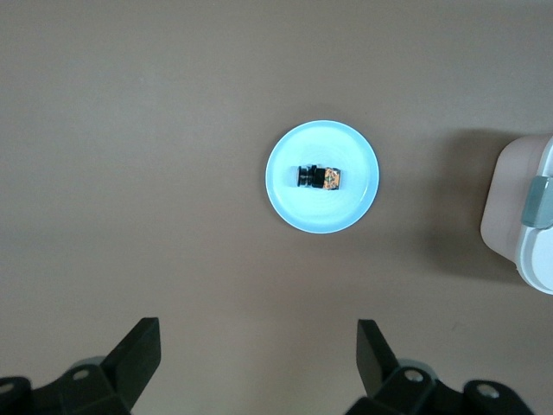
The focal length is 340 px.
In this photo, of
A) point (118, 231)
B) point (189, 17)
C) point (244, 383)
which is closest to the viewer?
point (189, 17)

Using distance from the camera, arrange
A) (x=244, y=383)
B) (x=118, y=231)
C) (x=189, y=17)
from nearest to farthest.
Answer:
(x=189, y=17) < (x=118, y=231) < (x=244, y=383)

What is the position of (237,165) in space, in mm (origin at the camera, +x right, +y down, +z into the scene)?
(-71, -77, 567)

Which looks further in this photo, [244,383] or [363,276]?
[244,383]

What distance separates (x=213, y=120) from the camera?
0.554 metres

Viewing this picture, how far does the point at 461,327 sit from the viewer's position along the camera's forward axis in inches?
24.27

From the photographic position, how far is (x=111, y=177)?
0.572 metres

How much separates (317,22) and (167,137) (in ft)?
1.001

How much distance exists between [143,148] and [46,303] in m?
0.348

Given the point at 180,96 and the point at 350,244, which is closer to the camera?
the point at 180,96

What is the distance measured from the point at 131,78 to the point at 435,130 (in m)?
0.508

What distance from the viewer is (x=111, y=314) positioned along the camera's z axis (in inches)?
24.33

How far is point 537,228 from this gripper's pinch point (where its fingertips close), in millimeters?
431

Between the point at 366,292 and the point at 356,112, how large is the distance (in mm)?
316

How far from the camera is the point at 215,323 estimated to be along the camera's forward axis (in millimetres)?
620

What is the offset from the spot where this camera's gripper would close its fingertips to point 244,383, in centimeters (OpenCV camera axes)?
(-5.6, 26.9, 47.7)

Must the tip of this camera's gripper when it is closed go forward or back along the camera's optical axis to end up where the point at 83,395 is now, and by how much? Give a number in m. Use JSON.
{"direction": "back", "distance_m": 0.071}

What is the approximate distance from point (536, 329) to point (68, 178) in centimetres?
88.6

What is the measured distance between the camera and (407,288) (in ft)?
1.980

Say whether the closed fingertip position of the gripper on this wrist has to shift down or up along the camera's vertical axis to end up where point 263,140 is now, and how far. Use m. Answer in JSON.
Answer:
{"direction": "up", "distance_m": 0.180}

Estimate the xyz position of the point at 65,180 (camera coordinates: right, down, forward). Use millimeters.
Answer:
(-370, -53, 574)

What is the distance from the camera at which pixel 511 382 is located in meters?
0.636

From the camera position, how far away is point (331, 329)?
0.619 metres

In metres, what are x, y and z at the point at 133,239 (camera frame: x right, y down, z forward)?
(-0.258, 0.049, 0.592)

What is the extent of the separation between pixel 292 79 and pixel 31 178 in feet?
1.567

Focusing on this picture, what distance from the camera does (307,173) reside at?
547mm
